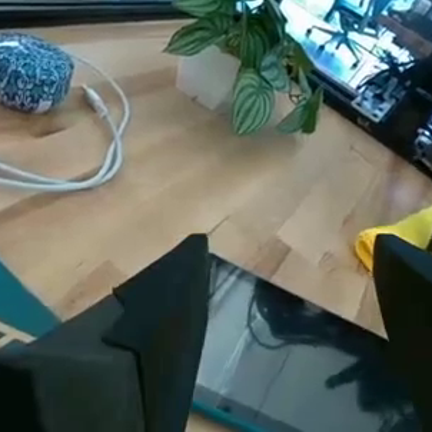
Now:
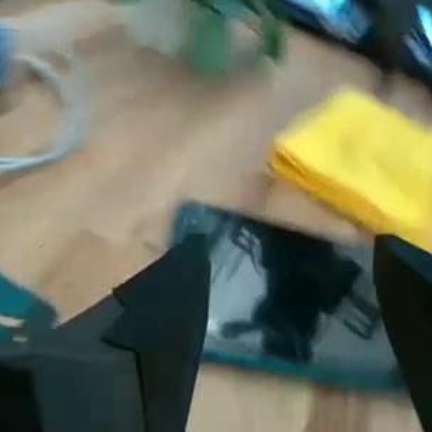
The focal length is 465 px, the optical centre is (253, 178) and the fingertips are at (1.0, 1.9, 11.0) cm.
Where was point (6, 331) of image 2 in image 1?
[23, 345]
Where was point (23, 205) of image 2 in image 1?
[59, 226]
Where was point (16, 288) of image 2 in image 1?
[41, 307]
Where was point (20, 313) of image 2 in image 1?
[41, 334]
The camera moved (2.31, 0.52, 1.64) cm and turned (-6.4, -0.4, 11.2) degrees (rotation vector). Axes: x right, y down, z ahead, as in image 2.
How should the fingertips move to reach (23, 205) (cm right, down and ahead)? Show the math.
In image 1: (59, 226)
Lens distortion: small
Without the rotation = (59, 226) rotated by (6.4, 0.4, -11.2) degrees = (72, 210)
Disparity in x = 72 - 23 = 49 px
Pixels from centre = 72 - 253 = -181 px
Depth = (focal length * move right - pixels from centre * move ahead) / disparity = (465 * 2.31 - (-181) * 1.64) / 49 = (1074.15 - (-296.84)) / 49 = 1370.99 / 49 = 28.0 cm
Right of the camera: about -14.0 cm
Down from the camera: about 1.6 cm
Offset = (right, down, depth) - fingertips = (-14.0, 1.6, 28.0) - (1.0, 1.9, 11.0) = (-15.0, -0.3, 17.0) cm
Between the fingers? no
